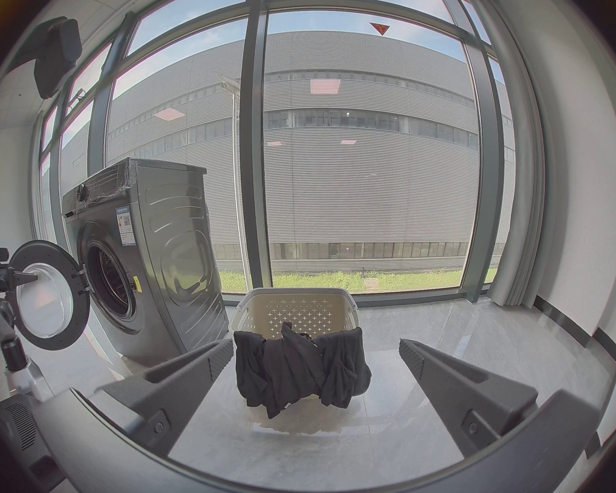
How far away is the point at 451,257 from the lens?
42.16 inches

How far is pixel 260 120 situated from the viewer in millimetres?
834

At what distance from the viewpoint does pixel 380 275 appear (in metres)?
1.12

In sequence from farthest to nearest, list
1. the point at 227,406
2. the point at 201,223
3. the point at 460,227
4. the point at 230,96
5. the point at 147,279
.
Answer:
the point at 460,227 > the point at 230,96 > the point at 201,223 > the point at 227,406 > the point at 147,279

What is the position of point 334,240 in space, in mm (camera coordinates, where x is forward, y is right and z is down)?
(1063, 160, -36)

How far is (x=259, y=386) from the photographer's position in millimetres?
433

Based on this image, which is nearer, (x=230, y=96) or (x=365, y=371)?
(x=365, y=371)

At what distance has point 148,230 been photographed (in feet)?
1.37

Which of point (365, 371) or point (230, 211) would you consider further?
point (230, 211)

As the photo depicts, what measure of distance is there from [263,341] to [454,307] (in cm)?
128.0

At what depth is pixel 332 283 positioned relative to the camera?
1.14 meters

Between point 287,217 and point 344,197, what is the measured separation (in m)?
0.35

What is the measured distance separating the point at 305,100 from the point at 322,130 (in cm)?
20.2

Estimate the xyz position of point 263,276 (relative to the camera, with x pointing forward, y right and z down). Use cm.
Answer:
(100.0, -25.3, 17.1)

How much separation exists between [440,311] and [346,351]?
0.97 metres

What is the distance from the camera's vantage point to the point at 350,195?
98.3 centimetres

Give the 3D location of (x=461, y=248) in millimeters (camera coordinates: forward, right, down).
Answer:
(1049, 1119, 9)

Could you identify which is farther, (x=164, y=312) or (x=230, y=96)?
(x=230, y=96)

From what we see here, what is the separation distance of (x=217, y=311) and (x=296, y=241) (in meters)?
0.59

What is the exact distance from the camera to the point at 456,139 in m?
0.84

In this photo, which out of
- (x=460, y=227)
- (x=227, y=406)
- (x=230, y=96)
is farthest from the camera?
(x=460, y=227)

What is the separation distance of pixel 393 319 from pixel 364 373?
0.61 meters

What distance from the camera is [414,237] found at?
1.04 metres
